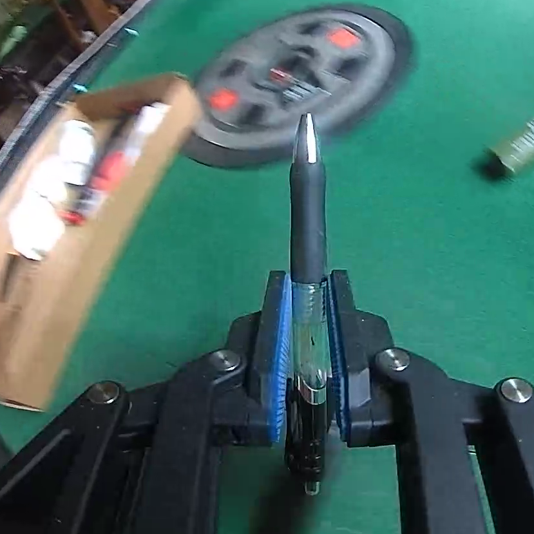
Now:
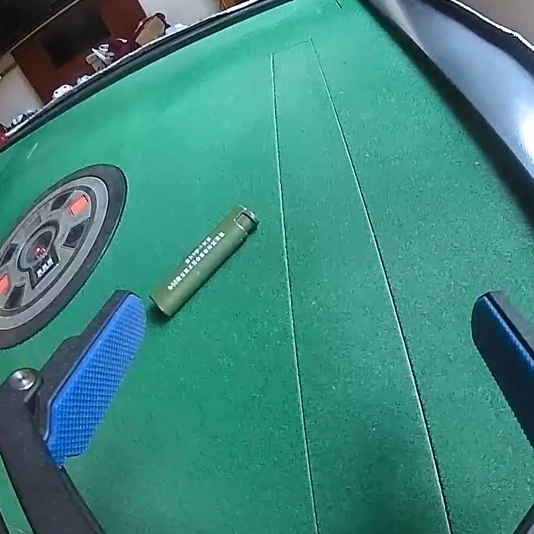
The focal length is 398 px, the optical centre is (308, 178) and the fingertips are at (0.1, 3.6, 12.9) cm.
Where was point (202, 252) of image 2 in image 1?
out of view
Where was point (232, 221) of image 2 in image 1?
out of view
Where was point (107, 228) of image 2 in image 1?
[398, 68]
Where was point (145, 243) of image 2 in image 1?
[455, 95]
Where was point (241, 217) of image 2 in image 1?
out of view
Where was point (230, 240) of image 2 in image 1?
out of view
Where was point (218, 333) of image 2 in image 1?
out of view
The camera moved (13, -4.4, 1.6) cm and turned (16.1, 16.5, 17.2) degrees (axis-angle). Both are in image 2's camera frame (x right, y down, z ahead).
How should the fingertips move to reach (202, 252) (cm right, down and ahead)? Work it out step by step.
Same point in image 1: out of view, so can't triangulate
Depth ≈ 22.1 cm
Right of the camera ≈ -6.1 cm
Down from the camera ≈ 4.3 cm
From the fingertips = (right, down, depth) - fingertips = (-6.1, 4.3, 22.1) - (0.1, 3.6, 12.9) = (-6.2, 0.7, 9.2) cm
Would closing now pinch that exact spot? no
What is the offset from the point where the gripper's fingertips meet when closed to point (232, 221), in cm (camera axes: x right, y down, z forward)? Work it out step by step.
Same point in image 1: out of view, so can't triangulate
Depth ≈ 23.1 cm
Right of the camera = (x - centre x) * depth / focal length = (232 - 308) * 23.1 / 398 = -4.4 cm
Down from the camera = (y - centre y) * depth / focal length = (221 - 178) * 23.1 / 398 = 2.5 cm
From the fingertips = (right, down, depth) - fingertips = (-4.4, 2.5, 23.1) - (0.1, 3.6, 12.9) = (-4.5, -1.1, 10.2) cm
Would closing now pinch that exact spot? no
